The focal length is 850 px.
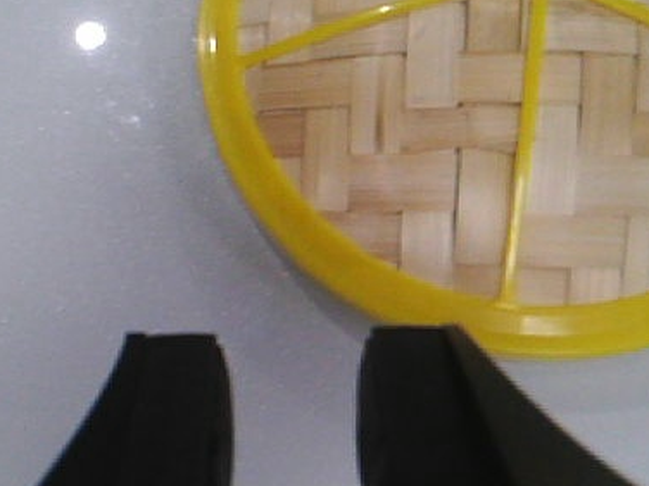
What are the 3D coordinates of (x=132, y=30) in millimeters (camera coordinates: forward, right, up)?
(300, -70, 77)

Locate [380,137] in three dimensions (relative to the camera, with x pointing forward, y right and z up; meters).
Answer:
(0.255, 0.017, 0.032)

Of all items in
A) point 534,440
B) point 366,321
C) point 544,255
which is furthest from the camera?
point 366,321

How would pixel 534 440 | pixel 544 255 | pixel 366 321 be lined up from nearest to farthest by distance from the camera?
pixel 534 440 → pixel 544 255 → pixel 366 321

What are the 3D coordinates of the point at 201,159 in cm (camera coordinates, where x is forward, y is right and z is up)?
(28.7, -4.2, 2.8)

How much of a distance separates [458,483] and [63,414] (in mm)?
206

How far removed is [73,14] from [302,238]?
4.96 inches

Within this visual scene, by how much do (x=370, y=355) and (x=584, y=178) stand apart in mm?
159

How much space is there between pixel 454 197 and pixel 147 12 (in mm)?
134

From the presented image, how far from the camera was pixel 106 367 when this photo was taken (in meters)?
0.271

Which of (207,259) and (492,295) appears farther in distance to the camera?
(207,259)

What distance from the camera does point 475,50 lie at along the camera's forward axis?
25.3cm

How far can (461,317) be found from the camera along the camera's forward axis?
0.821 ft

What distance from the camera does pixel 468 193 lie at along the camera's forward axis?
0.819ft

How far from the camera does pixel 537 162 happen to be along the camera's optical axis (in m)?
0.249

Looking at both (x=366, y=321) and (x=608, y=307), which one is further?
(x=366, y=321)

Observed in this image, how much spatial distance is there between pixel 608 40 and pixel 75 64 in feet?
0.587

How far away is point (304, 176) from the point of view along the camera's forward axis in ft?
0.853

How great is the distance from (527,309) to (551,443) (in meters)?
0.166

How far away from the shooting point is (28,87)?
0.969ft

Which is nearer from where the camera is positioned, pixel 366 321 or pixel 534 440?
pixel 534 440

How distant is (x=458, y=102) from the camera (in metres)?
0.252

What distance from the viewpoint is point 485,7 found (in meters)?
0.255
